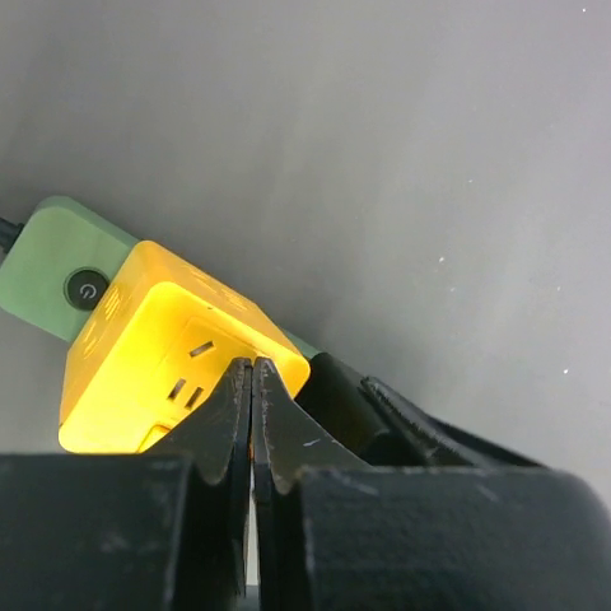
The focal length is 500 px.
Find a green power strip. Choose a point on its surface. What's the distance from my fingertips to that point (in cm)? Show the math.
Where the fingertips would meet: pixel (251, 370), depth ≈ 14.9 cm
Green power strip: pixel (65, 238), depth ≈ 19.2 cm
Forward = object depth - fingertip depth = 19.2 - 14.9 = 4.3 cm
Right of the fingertips ≈ -7.2 cm
Down from the fingertips ≈ -4.5 cm
Distance = √(forward² + right² + down²) = √(4.3² + (-7.2)² + (-4.5)²) = 9.5 cm
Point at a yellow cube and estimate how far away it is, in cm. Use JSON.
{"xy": [161, 337], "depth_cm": 14.9}
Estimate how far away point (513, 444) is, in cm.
35.0
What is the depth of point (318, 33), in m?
0.223
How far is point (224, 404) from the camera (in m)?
0.105
